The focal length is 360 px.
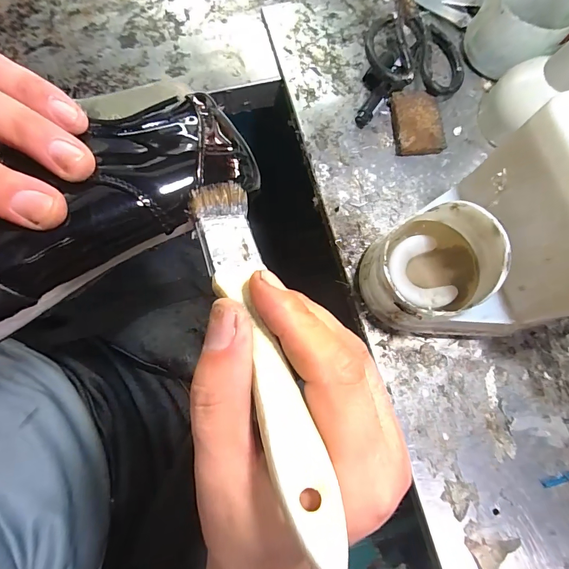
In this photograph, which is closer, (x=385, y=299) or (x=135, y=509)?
(x=385, y=299)

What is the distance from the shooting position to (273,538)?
123mm

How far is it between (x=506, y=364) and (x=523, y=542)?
0.14 m

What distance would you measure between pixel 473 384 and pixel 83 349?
398 millimetres

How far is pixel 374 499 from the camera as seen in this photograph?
117 mm

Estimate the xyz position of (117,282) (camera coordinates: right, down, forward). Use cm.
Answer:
(-21.1, -0.3, 45.8)

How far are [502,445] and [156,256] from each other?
449mm

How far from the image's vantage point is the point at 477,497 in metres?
0.31

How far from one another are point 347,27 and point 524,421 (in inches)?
17.69

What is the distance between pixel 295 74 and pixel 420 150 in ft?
0.53

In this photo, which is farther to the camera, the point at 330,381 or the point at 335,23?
the point at 335,23

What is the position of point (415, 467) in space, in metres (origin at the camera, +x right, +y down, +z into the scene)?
(0.112, 0.157, 0.309)

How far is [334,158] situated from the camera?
372 mm

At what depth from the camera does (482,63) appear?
1.236 ft

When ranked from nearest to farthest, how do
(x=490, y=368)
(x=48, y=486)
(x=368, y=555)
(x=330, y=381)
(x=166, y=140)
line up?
(x=330, y=381)
(x=166, y=140)
(x=48, y=486)
(x=490, y=368)
(x=368, y=555)

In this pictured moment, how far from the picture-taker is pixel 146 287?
465 millimetres

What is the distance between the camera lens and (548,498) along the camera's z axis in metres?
0.31

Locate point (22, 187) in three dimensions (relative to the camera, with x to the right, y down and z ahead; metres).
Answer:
(-0.097, -0.036, 0.134)

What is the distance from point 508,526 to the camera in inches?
11.83

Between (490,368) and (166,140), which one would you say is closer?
(166,140)

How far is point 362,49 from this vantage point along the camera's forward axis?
402 millimetres

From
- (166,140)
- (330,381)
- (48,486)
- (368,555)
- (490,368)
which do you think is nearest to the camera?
(330,381)

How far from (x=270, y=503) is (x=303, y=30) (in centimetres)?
46.2
